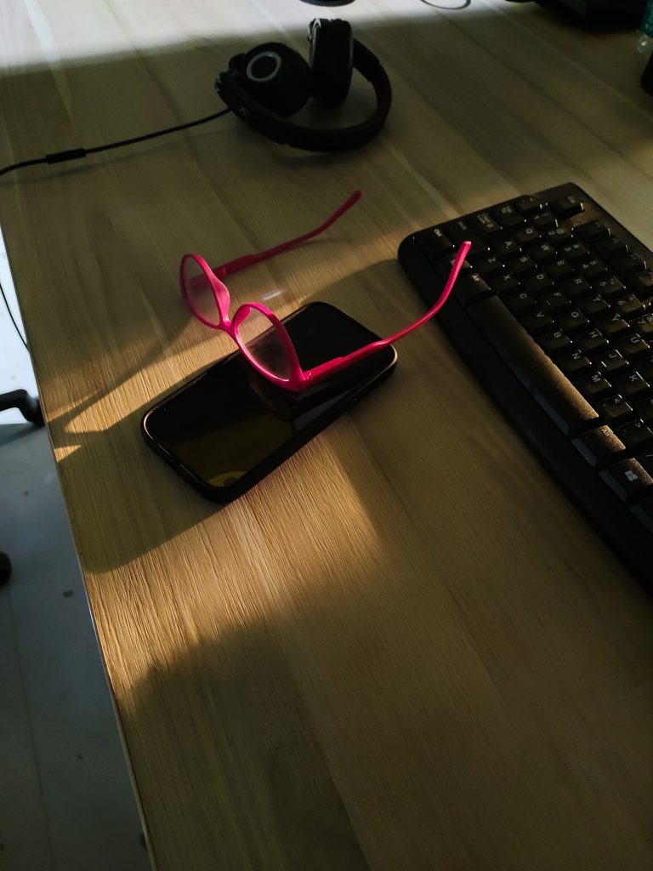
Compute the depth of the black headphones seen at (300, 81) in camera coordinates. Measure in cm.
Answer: Close to 72.2 centimetres.
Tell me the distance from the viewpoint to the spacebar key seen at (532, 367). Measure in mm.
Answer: Somewhere near 561 millimetres.
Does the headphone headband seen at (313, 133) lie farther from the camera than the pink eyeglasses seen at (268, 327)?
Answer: Yep.
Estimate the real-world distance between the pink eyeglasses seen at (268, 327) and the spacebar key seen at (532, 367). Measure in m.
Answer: The distance is about 0.169 metres.
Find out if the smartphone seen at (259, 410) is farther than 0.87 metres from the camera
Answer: Nope.
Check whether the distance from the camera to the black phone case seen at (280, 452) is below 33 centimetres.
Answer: Nope.
